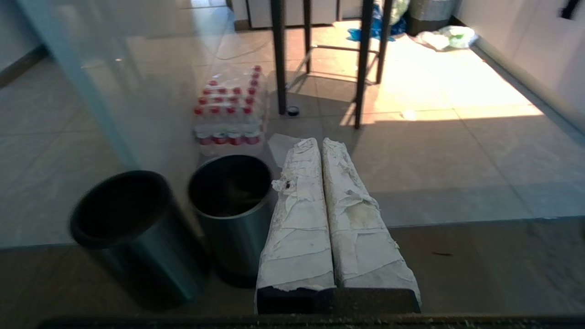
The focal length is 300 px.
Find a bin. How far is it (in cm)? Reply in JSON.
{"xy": [151, 236], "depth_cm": 60.0}
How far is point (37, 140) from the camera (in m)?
1.325
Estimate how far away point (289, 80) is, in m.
1.627
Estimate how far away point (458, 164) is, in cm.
109.9
